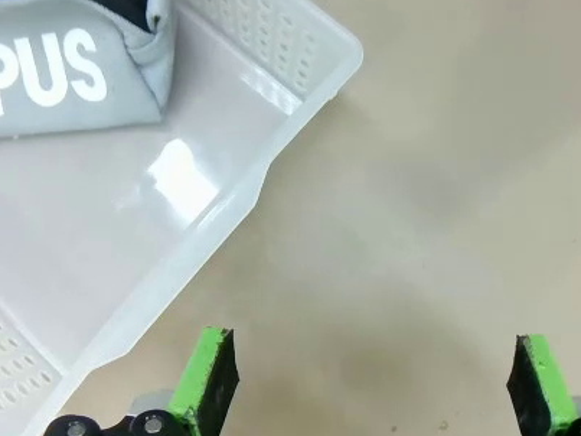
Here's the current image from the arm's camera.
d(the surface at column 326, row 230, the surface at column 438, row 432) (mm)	109
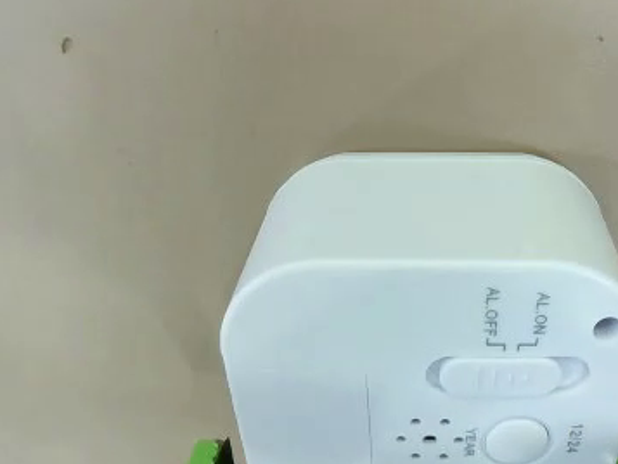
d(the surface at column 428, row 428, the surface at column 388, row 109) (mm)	63
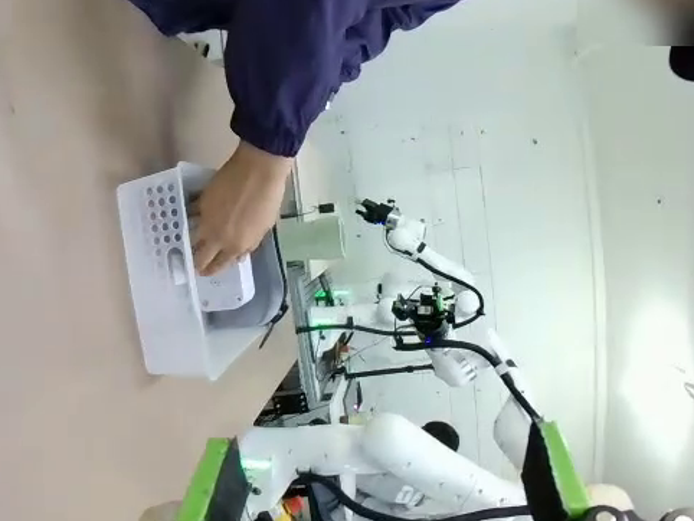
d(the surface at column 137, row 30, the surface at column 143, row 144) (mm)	147
